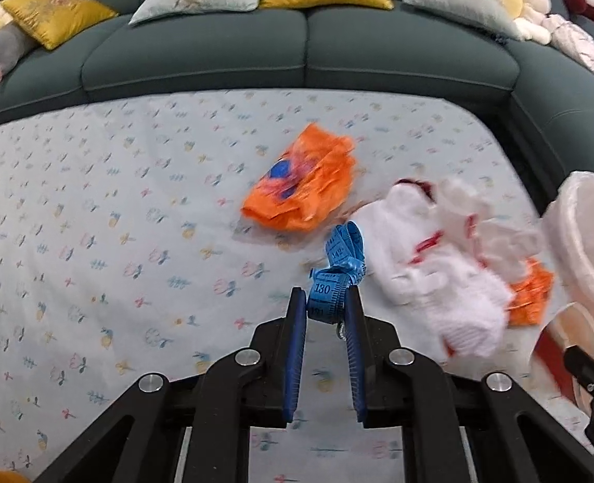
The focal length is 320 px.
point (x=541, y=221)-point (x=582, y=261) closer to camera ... Point (x=582, y=261)
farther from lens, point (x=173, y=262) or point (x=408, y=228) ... Point (x=173, y=262)
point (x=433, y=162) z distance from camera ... 37cm
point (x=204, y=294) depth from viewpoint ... 28cm
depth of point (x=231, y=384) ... 7cm
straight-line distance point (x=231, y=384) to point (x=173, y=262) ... 25cm
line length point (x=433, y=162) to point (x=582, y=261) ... 23cm
